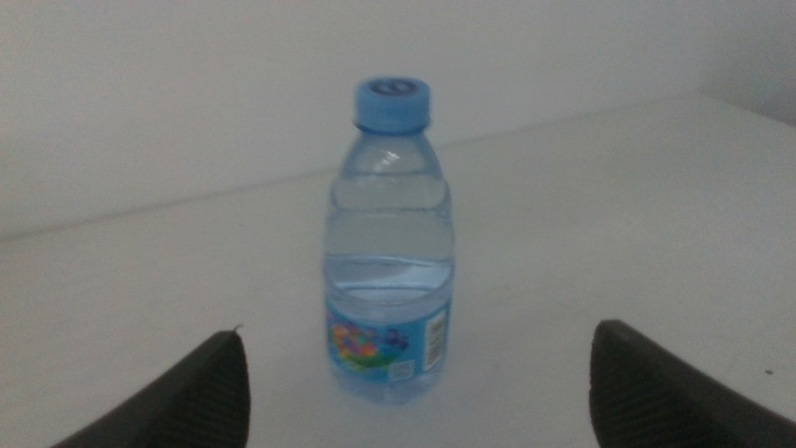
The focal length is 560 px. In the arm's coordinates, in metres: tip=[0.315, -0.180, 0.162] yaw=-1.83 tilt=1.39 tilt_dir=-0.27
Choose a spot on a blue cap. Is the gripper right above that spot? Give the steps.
Blue cap: at (394, 102)
Spot straight below the gripper: below the picture
Error right in the picture: about -0.005 m
Error up in the picture: about 0.117 m
Picture right, in the arm's axes = (cos(yaw), sin(yaw)) = (cos(-1.83), sin(-1.83)) = (-0.256, -0.967)
Picture up, in the arm's axes = (-sin(yaw), cos(yaw)) = (0.967, -0.256)
Move = error right * picture right + error up * picture up = -0.005 * (-0.256, -0.967) + 0.117 * (0.967, -0.256) = (0.114, -0.025) m
New position = tip + move = (0.315, -0.180) + (0.114, -0.025) = (0.429, -0.205) m
Length of the move = sqrt(0.114^2 + (-0.025)^2) = 0.117 m
Lined up (within 0.02 m)? 0.117 >= 0.02, so no
